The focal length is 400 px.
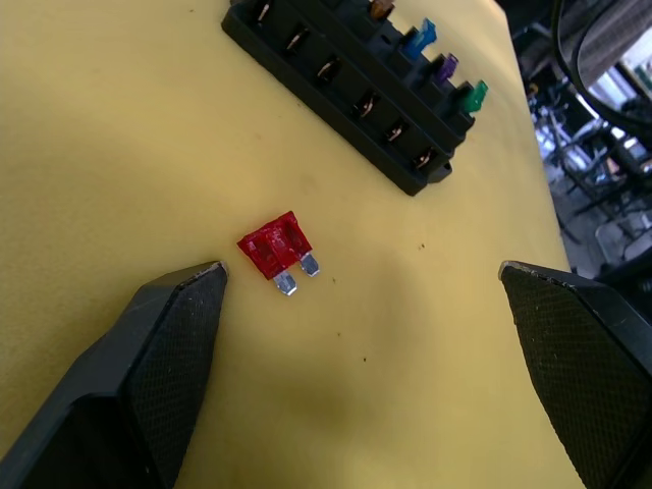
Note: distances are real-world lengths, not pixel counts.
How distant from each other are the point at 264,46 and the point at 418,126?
6.1cm

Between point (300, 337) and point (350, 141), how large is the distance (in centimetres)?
8.1

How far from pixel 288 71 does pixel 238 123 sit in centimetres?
3.0

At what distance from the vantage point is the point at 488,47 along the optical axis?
1.130 ft

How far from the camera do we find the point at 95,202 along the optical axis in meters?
0.088

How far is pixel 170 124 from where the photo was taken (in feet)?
0.360

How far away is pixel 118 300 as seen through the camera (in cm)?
8.1

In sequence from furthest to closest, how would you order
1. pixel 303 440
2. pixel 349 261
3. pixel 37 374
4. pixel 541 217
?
pixel 541 217, pixel 349 261, pixel 303 440, pixel 37 374

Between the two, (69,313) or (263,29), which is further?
(263,29)

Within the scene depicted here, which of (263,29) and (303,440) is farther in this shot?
(263,29)

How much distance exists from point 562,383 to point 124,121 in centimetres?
11.5

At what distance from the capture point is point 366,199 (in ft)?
0.478

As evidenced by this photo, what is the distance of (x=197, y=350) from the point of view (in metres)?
0.076

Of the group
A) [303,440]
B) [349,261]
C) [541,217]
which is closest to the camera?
[303,440]

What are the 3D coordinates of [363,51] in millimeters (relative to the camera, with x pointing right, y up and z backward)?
(14, 64, -136)

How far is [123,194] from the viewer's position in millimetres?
93

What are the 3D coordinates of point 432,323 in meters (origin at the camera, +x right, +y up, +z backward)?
(0.036, -0.028, -0.131)

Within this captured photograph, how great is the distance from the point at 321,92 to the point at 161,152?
0.064 metres

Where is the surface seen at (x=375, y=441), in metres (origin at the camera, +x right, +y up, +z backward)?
(0.013, -0.051, -0.099)

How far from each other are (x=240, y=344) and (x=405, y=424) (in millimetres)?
50

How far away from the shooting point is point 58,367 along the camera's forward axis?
71 mm

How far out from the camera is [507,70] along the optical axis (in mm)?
347

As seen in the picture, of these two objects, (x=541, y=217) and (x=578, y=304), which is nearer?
(x=578, y=304)
